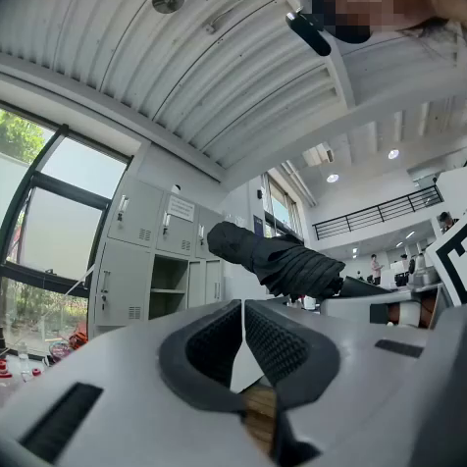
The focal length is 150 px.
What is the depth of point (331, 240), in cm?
565.2
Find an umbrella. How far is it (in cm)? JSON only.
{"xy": [276, 262], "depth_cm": 19.6}
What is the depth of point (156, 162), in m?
1.432
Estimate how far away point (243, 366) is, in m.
0.440
